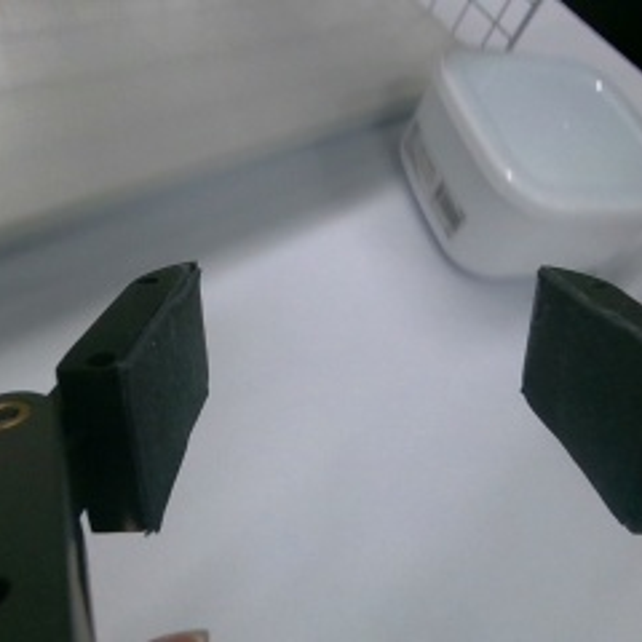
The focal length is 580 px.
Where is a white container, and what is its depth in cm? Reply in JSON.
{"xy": [539, 153], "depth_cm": 26.5}
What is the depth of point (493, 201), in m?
0.26
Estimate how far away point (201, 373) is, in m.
0.11
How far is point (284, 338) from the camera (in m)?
0.25
